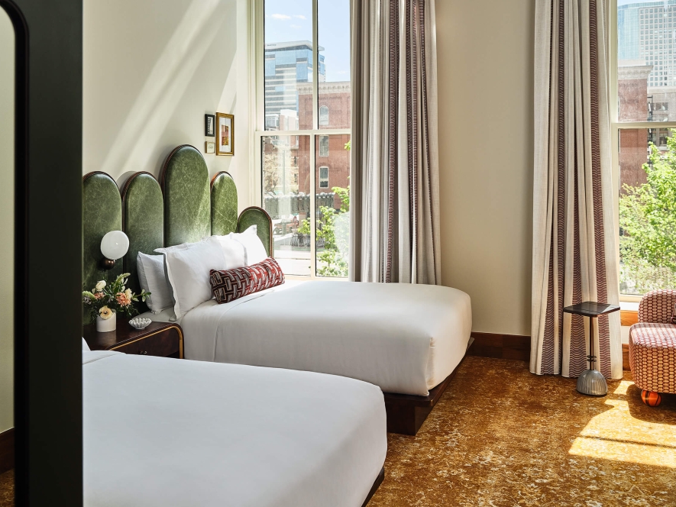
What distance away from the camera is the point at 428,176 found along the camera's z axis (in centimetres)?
483

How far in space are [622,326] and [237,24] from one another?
162 inches

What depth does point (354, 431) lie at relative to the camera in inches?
77.4

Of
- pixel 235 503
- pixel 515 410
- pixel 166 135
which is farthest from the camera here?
pixel 166 135

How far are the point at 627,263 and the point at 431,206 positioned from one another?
5.07ft

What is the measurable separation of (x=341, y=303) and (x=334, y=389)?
1.61 m

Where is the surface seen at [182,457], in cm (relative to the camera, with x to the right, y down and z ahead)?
(-42, 56, 163)

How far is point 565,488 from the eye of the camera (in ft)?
8.61

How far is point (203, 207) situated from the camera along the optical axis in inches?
187

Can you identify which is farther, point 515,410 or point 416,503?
point 515,410

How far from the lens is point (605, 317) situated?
4.28 meters

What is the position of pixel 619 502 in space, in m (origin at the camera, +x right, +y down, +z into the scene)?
(1.18, 1.04, 2.49)

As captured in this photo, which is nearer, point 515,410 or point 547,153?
point 515,410

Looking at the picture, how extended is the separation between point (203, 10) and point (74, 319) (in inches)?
182

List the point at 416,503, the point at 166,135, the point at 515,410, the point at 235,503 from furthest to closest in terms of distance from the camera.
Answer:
the point at 166,135
the point at 515,410
the point at 416,503
the point at 235,503

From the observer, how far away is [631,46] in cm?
445

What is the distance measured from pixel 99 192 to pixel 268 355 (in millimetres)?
1420

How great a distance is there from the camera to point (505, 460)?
2.93m

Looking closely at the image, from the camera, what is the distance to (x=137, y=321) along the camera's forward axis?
3.49 m

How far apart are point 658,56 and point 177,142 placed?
11.9 ft

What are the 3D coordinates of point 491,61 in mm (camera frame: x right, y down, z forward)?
(1213, -1518, 4702)

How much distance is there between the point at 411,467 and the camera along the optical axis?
9.31ft
